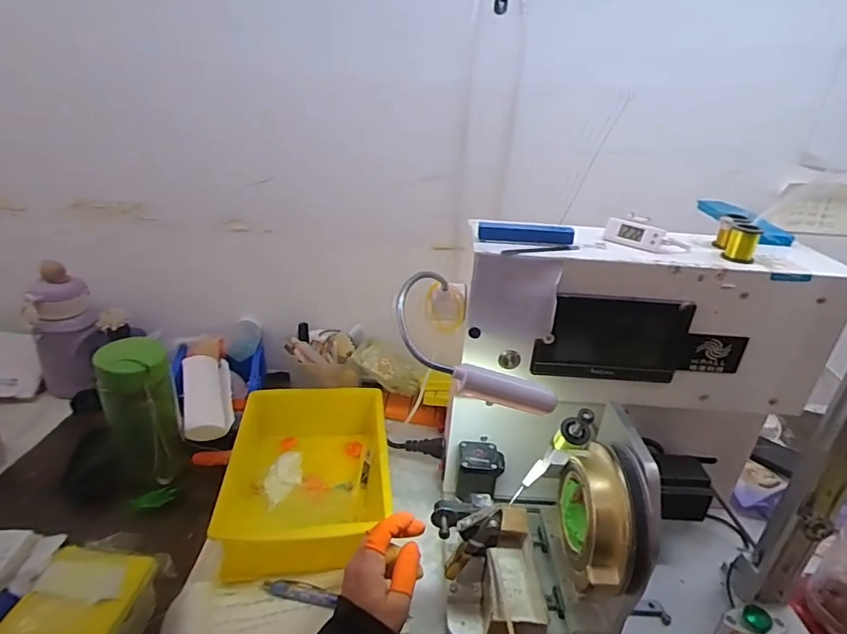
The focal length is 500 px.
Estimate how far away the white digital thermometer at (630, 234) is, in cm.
46.5
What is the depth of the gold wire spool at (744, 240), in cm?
45.0
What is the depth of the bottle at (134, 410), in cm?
56.4
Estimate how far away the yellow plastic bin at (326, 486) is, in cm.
61.1
